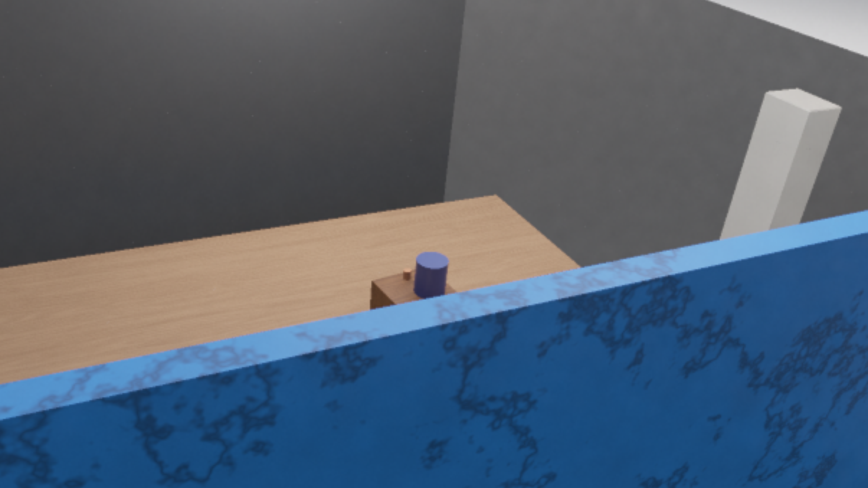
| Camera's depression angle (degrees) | 30 |
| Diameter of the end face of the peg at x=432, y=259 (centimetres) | 4 |
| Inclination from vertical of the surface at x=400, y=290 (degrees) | 90 |
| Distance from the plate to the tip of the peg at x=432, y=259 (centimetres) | 5 |
